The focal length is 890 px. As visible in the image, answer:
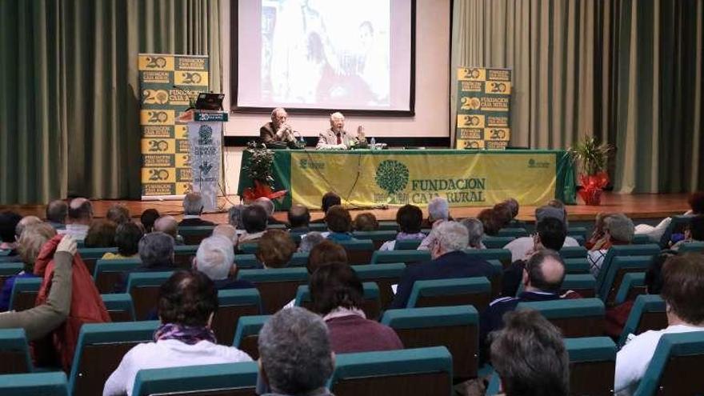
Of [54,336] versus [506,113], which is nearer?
[54,336]

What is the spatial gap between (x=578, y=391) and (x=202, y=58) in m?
9.93

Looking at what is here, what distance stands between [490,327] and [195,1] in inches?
390

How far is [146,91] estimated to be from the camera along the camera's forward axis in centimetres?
1180

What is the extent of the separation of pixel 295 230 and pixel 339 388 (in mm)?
4210

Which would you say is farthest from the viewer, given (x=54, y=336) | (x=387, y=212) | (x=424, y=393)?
(x=387, y=212)

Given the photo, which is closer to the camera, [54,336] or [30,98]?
[54,336]

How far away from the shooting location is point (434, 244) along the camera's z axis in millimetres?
4527

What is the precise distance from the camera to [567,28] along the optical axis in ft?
48.6

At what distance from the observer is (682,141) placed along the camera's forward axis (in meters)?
15.2

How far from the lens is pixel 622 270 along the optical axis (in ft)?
15.9

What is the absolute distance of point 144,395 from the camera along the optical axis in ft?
7.21

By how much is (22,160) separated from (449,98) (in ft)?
22.3

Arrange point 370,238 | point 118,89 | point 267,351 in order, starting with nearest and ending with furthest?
1. point 267,351
2. point 370,238
3. point 118,89

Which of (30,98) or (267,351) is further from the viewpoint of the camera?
(30,98)

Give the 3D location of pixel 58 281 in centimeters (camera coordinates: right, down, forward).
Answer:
(-104, 30, 315)

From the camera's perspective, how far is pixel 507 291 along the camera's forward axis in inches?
172

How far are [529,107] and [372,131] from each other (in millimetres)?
2695

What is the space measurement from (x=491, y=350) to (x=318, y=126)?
11767 millimetres

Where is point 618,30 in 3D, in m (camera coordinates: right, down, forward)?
(4.49, -2.84, 15.00)

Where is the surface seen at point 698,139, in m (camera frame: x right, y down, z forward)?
(5.82, -0.98, 14.92)

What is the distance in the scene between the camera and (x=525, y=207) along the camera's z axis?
1127 centimetres

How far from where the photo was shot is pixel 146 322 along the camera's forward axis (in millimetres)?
3002
